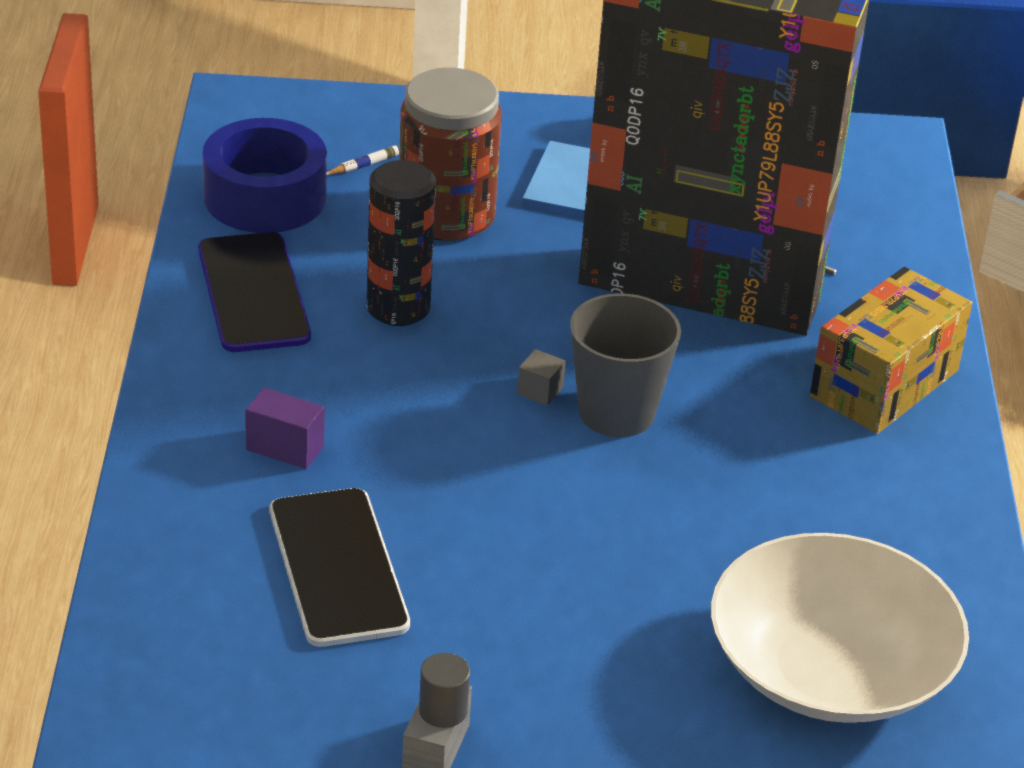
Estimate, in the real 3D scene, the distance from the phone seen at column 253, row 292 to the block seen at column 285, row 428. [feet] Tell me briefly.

They're about 0.7 feet apart.

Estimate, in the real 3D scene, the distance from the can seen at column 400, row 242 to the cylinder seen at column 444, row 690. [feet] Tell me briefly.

They're about 1.6 feet apart.

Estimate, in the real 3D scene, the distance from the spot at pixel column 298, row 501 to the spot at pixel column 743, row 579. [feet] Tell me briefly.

They're about 1.1 feet apart.

